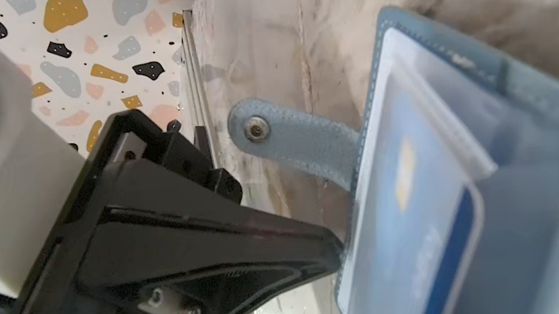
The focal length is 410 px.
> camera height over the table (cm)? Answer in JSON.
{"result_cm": 7.3}
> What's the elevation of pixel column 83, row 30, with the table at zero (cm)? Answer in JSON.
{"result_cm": 12.9}
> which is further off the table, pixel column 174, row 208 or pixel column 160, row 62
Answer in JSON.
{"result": "pixel column 174, row 208"}
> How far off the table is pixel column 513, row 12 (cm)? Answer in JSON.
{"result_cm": 0.0}
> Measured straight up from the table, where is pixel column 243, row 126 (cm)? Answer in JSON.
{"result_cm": 3.8}
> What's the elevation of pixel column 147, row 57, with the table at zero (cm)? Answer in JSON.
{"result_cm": 4.8}
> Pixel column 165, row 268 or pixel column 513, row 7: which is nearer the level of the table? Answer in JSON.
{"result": "pixel column 513, row 7"}
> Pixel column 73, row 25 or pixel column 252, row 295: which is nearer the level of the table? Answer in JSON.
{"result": "pixel column 252, row 295"}
